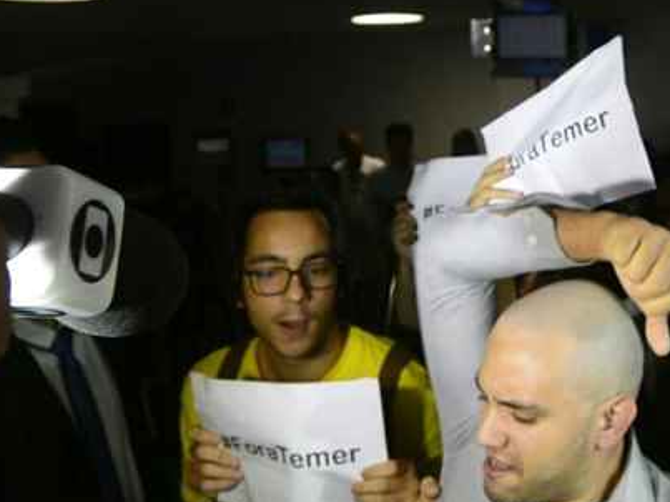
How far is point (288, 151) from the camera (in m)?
9.062
